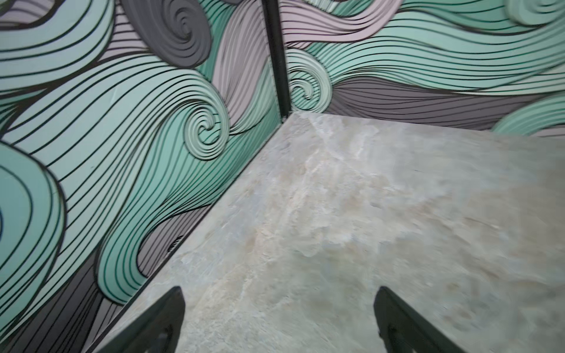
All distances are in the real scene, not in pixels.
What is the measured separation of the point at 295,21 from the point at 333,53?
0.109 metres

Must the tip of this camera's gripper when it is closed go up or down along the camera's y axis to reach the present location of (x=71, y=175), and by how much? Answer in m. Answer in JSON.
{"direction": "up", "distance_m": 0.058}

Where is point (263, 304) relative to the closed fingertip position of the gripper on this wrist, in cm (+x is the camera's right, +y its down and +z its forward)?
(-1.7, 8.7, 14.6)

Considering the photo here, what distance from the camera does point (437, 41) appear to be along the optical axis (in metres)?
0.352

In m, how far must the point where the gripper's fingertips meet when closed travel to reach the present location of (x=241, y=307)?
0.179

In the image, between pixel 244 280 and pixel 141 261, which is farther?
pixel 141 261

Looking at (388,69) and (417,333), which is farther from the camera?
(388,69)

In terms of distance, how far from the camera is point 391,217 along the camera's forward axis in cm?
28.7

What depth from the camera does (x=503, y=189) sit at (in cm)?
28.8

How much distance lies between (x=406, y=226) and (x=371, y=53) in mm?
334

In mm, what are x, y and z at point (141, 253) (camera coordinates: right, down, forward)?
(-224, 110, 323)

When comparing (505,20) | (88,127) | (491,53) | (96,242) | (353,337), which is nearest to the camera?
(353,337)

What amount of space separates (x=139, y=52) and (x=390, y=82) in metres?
0.455

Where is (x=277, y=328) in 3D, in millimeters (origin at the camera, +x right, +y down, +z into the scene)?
(0, 153, 221)

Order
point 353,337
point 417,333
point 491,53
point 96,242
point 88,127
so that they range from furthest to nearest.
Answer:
point 491,53 → point 96,242 → point 88,127 → point 353,337 → point 417,333

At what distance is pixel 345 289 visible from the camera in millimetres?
235

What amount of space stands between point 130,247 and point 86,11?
0.283 meters

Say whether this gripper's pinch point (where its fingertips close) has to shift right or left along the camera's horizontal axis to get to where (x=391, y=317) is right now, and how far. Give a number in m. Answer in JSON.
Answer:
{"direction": "right", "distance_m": 0.047}

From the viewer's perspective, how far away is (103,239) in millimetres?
274

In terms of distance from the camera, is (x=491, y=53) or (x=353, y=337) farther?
(x=491, y=53)

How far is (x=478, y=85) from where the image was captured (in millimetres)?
361

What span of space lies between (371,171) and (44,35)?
44.0 centimetres

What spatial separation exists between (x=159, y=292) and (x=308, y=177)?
28.1 cm

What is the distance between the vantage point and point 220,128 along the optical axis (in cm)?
40.8

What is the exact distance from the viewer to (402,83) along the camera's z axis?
0.414m

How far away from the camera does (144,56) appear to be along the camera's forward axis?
267 mm

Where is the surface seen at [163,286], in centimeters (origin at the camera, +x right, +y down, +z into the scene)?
(-16.0, 13.6, 27.5)
